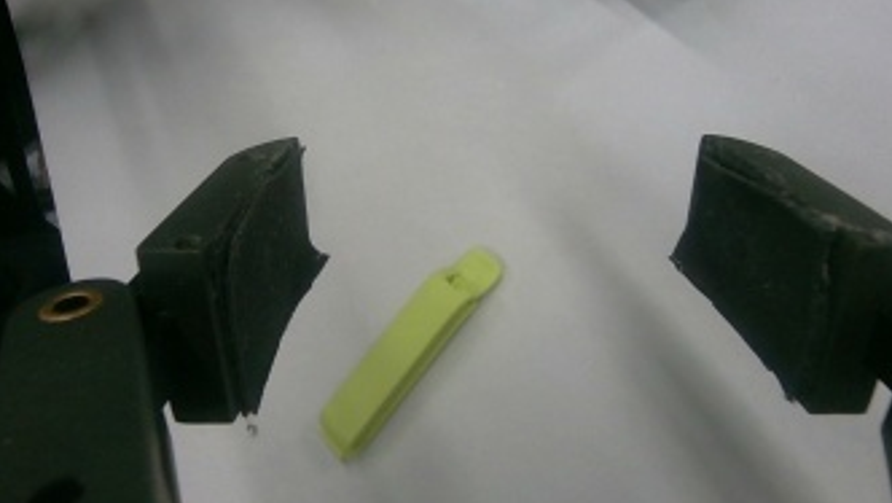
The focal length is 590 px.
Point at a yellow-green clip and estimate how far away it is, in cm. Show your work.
Position in the image: (412, 353)
Edge pixels: (328, 446), (485, 251)
Apparent size = √((485 − 328)² + (446 − 251)²) = 250 px
True size ≈ 6.8 cm
Depth = focal length × true size ÷ apparent size = 590 × 6.8 ÷ 250 = 16.0 cm
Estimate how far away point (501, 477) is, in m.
0.144
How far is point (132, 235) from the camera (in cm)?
22.4
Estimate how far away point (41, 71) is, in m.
0.299
